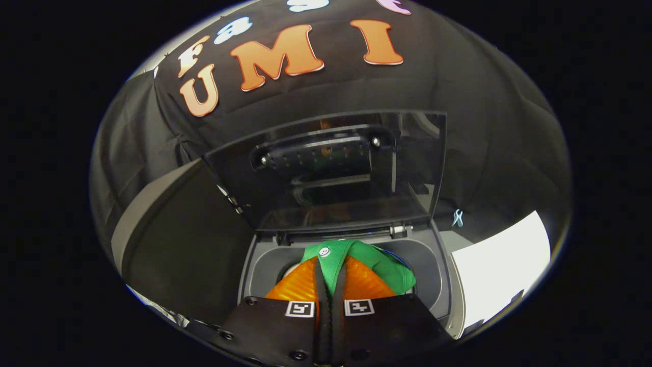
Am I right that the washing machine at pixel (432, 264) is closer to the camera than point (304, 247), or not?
Yes
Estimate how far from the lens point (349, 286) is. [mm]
92mm
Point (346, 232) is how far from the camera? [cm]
30.6cm
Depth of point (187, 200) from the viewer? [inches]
8.4in
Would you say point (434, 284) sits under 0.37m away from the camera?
Yes
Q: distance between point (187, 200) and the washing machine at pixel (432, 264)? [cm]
44.5cm
